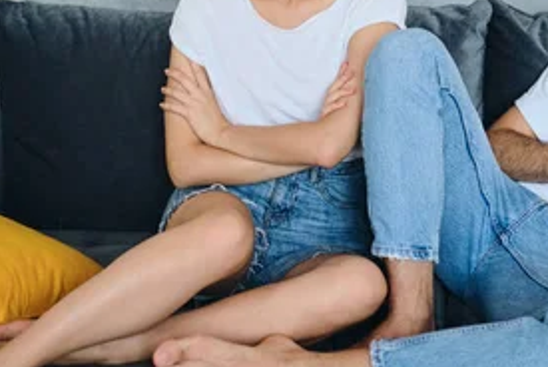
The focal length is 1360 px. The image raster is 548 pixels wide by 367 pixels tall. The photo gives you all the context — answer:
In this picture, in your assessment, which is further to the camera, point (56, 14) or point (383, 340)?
point (56, 14)

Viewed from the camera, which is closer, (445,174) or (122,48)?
(445,174)

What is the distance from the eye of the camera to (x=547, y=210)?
2.22 metres

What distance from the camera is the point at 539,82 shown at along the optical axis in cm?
238

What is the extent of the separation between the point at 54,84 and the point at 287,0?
517 mm

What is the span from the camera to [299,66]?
234 centimetres

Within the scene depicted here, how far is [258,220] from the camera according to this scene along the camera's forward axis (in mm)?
2291

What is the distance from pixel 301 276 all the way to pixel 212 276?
0.45 feet

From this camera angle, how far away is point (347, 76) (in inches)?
89.4

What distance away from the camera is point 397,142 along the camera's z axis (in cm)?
206

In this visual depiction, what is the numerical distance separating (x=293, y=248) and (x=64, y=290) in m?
0.38

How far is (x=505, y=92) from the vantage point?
2476 mm

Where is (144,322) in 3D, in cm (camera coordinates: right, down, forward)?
(-19, 21, 206)

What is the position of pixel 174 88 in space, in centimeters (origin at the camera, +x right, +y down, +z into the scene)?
(-17, -17, 240)

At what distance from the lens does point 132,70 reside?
2597mm

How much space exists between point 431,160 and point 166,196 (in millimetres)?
695

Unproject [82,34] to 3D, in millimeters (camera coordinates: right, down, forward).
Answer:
(-367, -285, 2631)

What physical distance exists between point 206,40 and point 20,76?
1.45 feet

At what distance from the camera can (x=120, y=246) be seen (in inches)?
100

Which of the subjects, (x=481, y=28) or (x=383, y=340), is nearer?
(x=383, y=340)

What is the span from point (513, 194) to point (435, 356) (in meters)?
0.43
